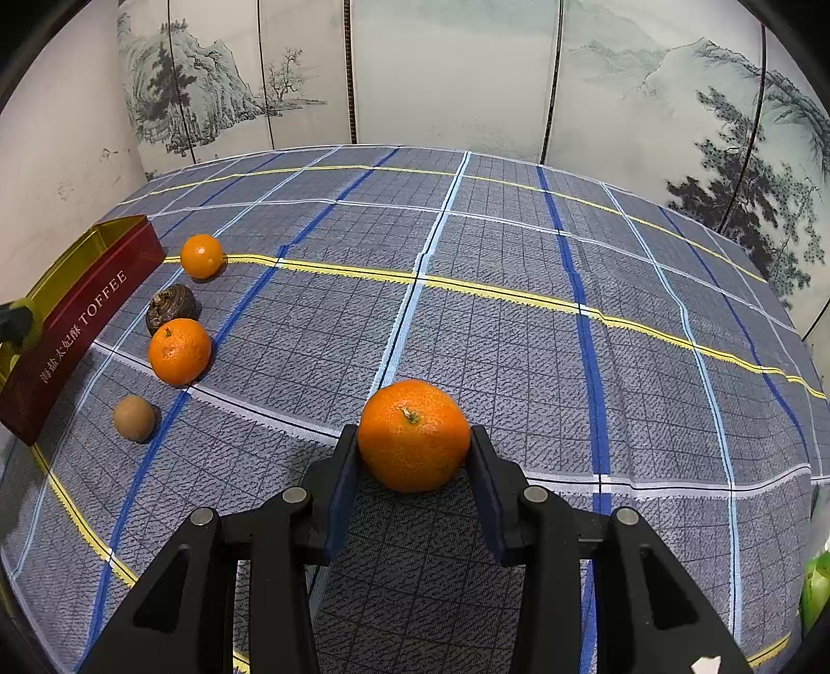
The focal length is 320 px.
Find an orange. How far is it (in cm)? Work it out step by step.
Location: (413, 431)
Endpoints: (364, 406), (458, 468)
Size in the image = sqrt((458 - 364)^2 + (468 - 406)^2) = 113 px
Actual size: about 3.8 cm
Distance from the camera = focal length * actual size / size in the image = 320 * 3.8 / 113 = 10.8 cm
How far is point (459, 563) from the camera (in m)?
0.096
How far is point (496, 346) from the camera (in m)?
0.161
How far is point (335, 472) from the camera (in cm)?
8.6
